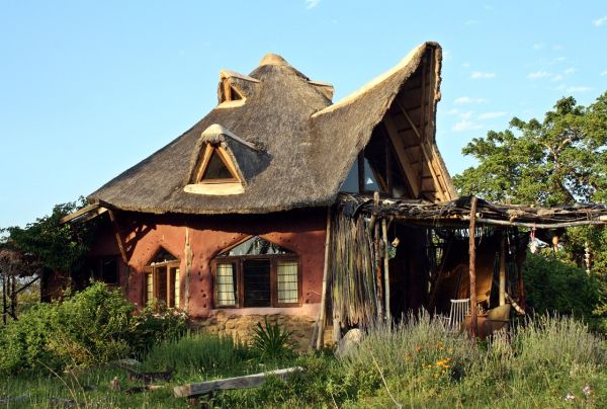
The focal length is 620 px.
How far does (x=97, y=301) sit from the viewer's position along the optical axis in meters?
11.2

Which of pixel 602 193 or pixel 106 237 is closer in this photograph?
pixel 106 237

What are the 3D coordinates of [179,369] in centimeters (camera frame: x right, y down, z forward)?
(-192, 254, 964)

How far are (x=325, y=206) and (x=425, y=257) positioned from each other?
4690 mm

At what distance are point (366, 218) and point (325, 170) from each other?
1.60 metres

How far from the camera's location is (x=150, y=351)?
1098 centimetres

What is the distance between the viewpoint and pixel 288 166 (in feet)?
43.7

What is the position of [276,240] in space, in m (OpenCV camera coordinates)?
(-0.55, 0.73, 12.68)

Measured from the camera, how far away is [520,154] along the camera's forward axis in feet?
78.7

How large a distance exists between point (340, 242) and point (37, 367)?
5.77m

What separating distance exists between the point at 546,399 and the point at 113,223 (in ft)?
33.5

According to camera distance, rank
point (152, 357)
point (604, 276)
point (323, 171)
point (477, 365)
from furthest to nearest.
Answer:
point (604, 276)
point (323, 171)
point (152, 357)
point (477, 365)

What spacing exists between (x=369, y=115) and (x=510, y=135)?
13545 mm

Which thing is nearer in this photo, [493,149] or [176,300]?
[176,300]

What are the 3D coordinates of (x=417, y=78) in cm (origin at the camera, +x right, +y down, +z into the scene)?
(261, -288, 1427)

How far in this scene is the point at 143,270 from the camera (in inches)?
550

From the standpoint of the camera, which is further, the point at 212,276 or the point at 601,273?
the point at 601,273

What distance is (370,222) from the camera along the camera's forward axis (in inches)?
456

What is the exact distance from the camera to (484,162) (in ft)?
82.0

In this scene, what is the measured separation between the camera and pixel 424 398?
6.50 m

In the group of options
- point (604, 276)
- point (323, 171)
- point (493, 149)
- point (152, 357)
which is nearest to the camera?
point (152, 357)

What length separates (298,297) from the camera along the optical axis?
12570 millimetres

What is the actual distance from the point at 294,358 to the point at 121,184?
245 inches
